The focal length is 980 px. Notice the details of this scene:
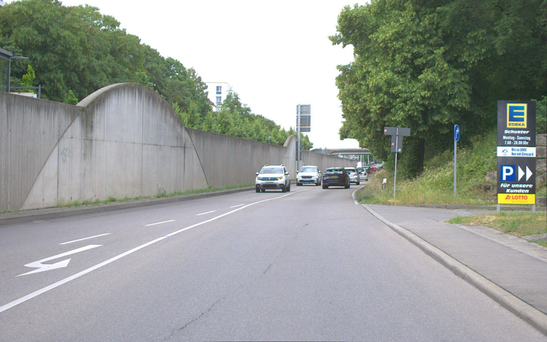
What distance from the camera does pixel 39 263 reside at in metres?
14.7

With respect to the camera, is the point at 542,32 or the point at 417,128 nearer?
the point at 417,128

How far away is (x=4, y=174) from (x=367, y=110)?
21.4 metres

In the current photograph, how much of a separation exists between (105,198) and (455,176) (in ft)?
45.6

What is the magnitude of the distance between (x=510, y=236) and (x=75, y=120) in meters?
16.7

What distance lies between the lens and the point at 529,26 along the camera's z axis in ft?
131

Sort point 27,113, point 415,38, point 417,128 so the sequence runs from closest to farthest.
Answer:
1. point 27,113
2. point 417,128
3. point 415,38

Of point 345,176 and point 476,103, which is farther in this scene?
point 345,176

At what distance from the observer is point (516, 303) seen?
10042mm

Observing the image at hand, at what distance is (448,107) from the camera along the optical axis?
136ft

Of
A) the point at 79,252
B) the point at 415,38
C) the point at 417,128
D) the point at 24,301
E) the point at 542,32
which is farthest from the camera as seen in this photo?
the point at 415,38

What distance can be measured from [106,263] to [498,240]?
24.0 ft

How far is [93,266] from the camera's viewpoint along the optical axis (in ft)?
46.7

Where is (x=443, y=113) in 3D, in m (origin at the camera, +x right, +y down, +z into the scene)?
(7.31, -2.28, 41.48)

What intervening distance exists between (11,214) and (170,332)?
18.3m

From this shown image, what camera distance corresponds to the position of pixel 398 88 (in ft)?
136

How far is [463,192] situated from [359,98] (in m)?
10.8

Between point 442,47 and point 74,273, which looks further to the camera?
point 442,47

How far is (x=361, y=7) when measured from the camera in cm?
4462

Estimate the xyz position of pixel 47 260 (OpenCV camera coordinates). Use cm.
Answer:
(-350, 143, 1523)

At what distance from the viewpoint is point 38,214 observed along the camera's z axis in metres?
26.3

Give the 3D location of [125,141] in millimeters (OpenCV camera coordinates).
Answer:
(-5526, -967, 36957)

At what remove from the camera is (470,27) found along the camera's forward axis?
42028mm
